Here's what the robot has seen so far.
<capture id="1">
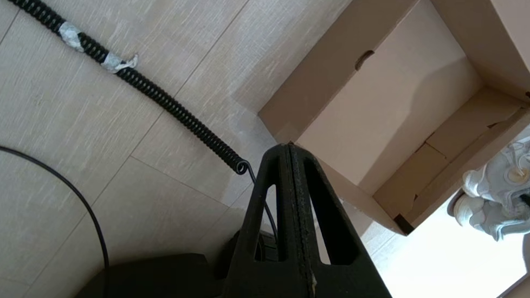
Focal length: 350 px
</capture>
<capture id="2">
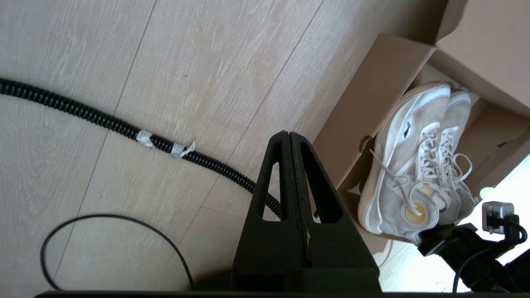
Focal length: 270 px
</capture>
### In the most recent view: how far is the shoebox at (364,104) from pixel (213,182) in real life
12.2 inches

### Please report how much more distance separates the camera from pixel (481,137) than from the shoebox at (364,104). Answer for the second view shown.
5.3 inches

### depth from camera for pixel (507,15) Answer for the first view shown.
18.9 inches

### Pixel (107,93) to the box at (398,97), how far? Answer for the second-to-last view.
18.7 inches

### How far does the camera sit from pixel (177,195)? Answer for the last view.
21.0 inches

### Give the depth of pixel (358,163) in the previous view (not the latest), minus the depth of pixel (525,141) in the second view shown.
7.5 inches

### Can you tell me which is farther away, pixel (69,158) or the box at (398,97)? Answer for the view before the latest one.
the box at (398,97)

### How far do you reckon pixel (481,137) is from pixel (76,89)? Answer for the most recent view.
29.5 inches

